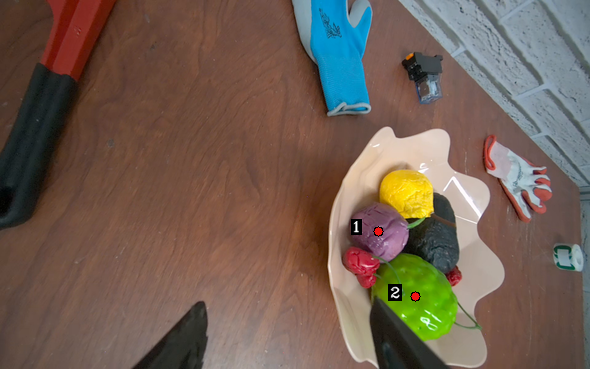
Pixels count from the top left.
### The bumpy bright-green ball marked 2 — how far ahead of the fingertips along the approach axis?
2.7 inches

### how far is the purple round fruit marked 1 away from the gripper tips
5.6 inches

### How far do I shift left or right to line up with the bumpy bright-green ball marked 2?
Right by 4.6 inches

